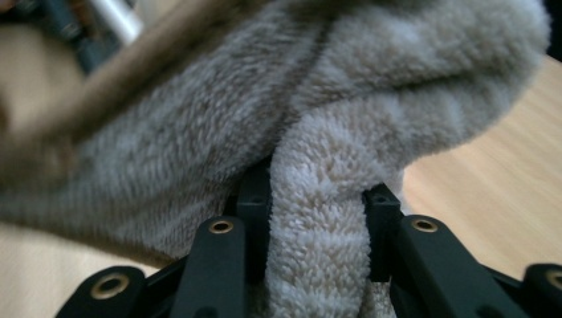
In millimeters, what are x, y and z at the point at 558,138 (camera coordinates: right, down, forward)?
(260, -19, 268)

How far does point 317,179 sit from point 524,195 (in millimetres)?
224

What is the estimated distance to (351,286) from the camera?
6.9cm

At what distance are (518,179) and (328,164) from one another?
0.232 m

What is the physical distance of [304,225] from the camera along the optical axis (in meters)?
0.070

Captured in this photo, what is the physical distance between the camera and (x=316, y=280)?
67 millimetres

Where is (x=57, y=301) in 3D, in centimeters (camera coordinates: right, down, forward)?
(-10.0, 6.4, 12.8)

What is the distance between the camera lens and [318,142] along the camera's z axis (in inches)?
2.91

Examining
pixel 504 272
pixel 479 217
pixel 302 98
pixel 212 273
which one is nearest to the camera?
pixel 212 273

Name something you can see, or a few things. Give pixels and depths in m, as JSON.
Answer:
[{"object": "cloth", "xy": [318, 219], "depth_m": 0.071}]

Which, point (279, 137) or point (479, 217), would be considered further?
point (479, 217)

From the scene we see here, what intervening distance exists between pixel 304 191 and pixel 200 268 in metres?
0.030

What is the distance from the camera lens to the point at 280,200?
0.242 feet

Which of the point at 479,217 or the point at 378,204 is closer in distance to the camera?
the point at 378,204

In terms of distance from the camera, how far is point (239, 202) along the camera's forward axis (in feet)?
0.238

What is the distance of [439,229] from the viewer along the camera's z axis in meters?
0.067

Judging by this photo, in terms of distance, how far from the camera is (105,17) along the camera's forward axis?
19.3 centimetres
